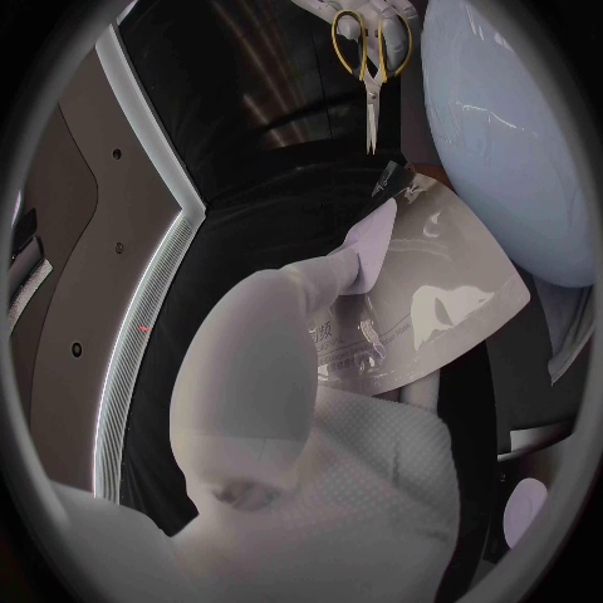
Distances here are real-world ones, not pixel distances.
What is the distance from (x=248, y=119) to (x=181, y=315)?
3.369 feet

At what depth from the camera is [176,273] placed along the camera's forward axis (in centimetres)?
99.5

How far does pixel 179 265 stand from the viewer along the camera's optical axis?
101.2 centimetres

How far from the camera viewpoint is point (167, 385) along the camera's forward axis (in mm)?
661

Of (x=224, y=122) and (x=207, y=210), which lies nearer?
(x=224, y=122)

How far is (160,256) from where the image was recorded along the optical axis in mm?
898

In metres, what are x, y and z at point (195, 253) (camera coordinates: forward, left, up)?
(1.045, 0.771, 0.278)

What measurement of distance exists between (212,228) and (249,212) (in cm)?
30.6

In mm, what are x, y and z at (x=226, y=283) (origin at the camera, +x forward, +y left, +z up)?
(863, 419, 81)

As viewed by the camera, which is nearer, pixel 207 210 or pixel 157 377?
pixel 157 377

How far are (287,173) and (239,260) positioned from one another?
60.6 cm

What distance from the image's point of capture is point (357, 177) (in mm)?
912

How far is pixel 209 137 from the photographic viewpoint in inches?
32.15

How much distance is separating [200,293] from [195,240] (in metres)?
0.469

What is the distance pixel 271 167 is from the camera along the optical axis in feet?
3.393

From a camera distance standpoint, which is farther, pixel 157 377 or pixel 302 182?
pixel 302 182

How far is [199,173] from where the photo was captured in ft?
3.222

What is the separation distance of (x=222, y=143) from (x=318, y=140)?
63.0cm

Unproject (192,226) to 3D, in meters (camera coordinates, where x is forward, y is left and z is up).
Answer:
(1.091, 0.850, 0.460)

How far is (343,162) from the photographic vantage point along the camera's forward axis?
0.991 metres

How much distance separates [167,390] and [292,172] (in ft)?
4.274
